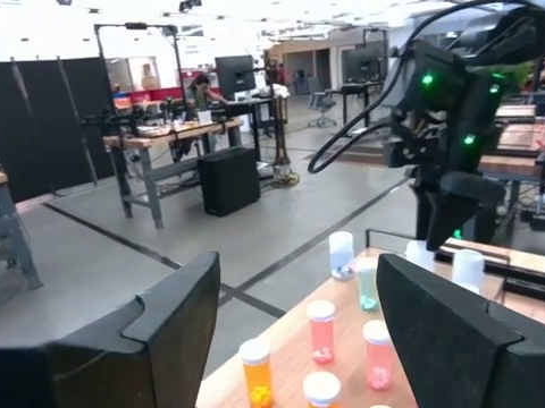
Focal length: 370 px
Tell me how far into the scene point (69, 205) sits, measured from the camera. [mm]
4436 mm

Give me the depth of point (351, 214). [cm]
341.4 cm

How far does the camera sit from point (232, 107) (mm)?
4330 mm

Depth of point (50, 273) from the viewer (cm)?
281.0 cm

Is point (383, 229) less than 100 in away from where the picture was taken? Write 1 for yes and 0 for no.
0

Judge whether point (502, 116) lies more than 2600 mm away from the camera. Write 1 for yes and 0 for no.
0

